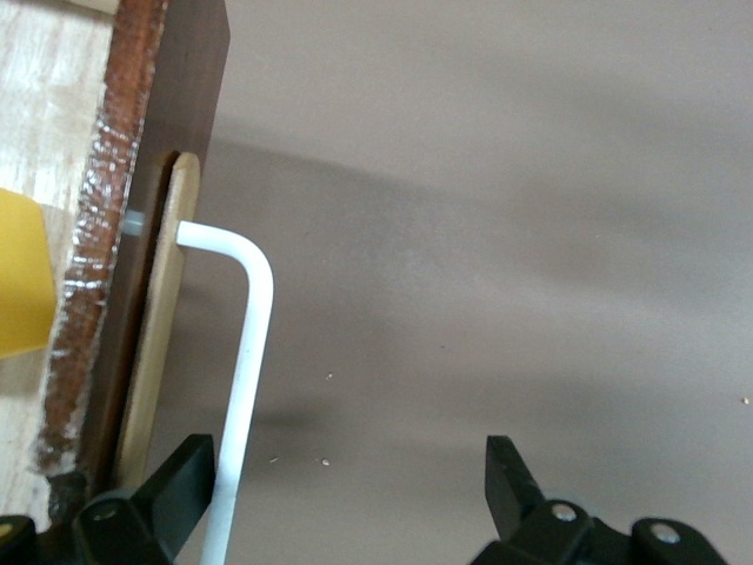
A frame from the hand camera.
1. Which way is the yellow block seen at (27, 288) from the gripper, left or right?
Pretty sure it's left.
2. Point the gripper at the yellow block seen at (27, 288): going by the camera picture, up or down?
Up, in the camera frame.
3. Along the approach direction, how far is the yellow block seen at (27, 288) past the fingertips?
6 mm forward.
